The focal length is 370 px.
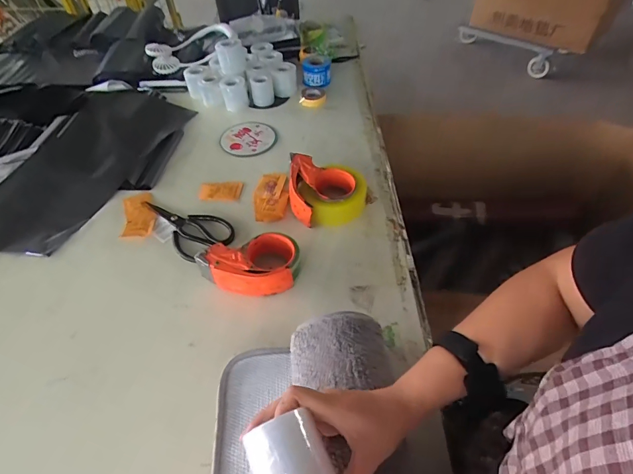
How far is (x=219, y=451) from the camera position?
0.462 metres

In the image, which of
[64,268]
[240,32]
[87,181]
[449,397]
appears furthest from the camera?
[240,32]

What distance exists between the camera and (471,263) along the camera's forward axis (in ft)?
4.516

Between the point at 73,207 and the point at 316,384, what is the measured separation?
63.1cm

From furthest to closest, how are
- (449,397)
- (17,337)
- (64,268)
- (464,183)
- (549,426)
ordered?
(464,183), (64,268), (17,337), (449,397), (549,426)

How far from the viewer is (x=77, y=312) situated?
23.90 inches

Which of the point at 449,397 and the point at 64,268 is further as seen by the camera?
the point at 64,268

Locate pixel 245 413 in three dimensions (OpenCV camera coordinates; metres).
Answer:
(-0.093, 0.232, 0.491)

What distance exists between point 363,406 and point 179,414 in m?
0.299

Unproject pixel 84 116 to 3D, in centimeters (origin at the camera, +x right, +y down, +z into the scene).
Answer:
(-57.4, -29.8, 92.7)

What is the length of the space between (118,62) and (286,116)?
58.1cm

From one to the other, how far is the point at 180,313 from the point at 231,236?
17.5 cm

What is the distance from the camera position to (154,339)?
0.572 metres

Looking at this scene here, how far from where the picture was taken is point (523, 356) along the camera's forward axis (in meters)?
0.368

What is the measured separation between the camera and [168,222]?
28.69 inches

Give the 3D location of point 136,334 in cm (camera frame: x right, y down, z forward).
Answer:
(-27.7, 15.0, 57.6)

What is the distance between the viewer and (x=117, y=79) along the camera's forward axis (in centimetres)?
106.0

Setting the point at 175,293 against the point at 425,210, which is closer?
the point at 175,293

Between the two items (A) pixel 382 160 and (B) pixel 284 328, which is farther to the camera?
(A) pixel 382 160

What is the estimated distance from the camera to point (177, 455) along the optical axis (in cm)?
47.3

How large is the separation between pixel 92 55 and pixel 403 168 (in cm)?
111.0

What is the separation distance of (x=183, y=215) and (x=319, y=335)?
1.373ft

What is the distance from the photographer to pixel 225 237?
69.8 centimetres
